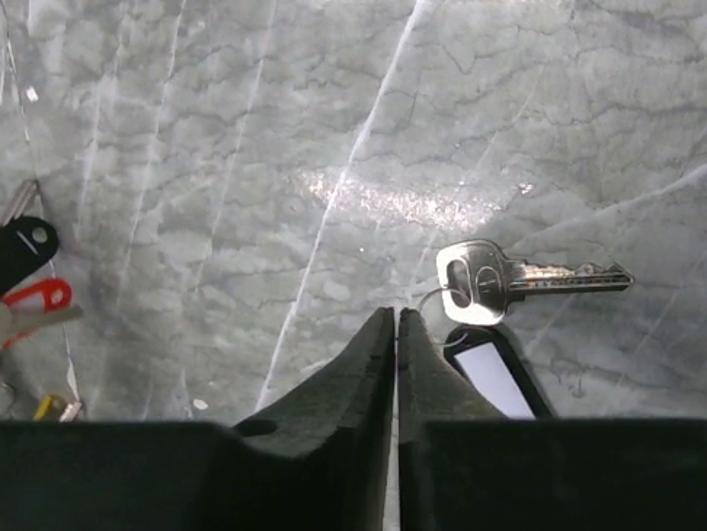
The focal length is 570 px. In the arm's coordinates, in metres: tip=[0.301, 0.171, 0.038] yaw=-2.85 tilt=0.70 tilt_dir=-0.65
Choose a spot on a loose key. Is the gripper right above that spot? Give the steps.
Loose key: at (528, 277)
Where the gripper would land: (439, 284)
Error right in the image ~ 0.026 m
Error up in the image ~ 0.007 m
Image right, in the arm's axes = (cos(yaw), sin(yaw)) = (cos(-2.85), sin(-2.85)) = (-0.958, -0.287)
Image up, in the arm's axes = (-sin(yaw), cos(yaw)) = (0.287, -0.958)
Move = error right * image right + error up * image up = 0.026 * (-0.958, -0.287) + 0.007 * (0.287, -0.958) = (-0.023, -0.014) m
Target = tip + move = (0.301, 0.171) + (-0.023, -0.014) = (0.278, 0.157) m
Distance to move = sqrt((-0.023)**2 + (-0.014)**2) = 0.027 m
Lined up (within 0.02 m)? 0.027 >= 0.02, so no
